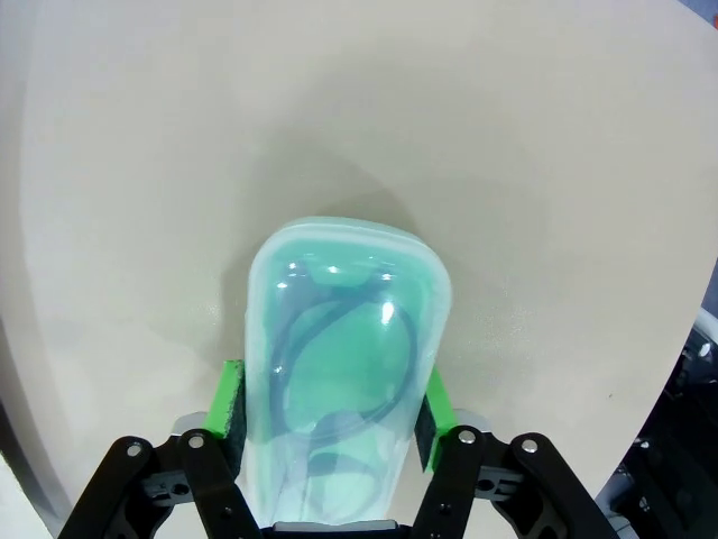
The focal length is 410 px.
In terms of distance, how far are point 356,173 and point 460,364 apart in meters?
0.083

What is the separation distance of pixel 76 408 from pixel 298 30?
0.199m

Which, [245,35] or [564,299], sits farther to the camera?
[564,299]

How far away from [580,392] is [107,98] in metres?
0.228

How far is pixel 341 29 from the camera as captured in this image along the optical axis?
109 millimetres

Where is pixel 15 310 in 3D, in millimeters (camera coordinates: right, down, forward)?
(-165, 16, 144)

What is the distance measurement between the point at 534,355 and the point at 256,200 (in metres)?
0.122

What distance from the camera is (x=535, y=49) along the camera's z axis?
111 millimetres

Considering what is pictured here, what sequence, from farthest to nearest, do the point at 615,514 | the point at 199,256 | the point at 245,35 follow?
the point at 615,514
the point at 199,256
the point at 245,35

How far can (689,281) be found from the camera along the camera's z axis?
0.467ft

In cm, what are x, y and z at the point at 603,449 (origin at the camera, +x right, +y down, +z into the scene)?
(13.3, 9.4, 17.9)

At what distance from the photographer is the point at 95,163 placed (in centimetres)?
12.2

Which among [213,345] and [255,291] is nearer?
[255,291]

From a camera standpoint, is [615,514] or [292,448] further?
[615,514]

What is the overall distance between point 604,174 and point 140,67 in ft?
0.549

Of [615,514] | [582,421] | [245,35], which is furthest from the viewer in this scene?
[615,514]

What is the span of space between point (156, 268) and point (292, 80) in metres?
0.083

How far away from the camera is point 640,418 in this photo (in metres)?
0.172

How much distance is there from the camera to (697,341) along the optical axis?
0.824 metres

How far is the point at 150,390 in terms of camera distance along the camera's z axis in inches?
6.25

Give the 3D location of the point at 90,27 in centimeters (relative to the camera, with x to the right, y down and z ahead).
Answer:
(-9.7, -9.0, 10.2)

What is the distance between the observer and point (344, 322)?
114mm

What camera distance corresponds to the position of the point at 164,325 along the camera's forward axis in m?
0.147
